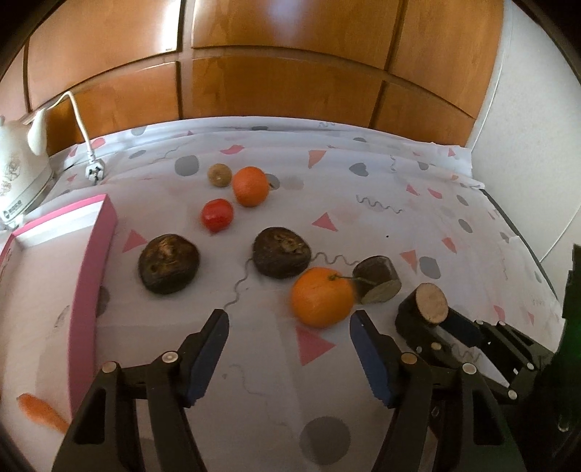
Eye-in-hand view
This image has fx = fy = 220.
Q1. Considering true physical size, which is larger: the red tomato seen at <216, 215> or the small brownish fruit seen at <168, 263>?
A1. the small brownish fruit

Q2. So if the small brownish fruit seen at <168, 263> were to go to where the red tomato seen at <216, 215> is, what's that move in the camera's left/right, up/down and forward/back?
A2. right 2.0 cm / up 3.8 cm / forward 4.5 cm

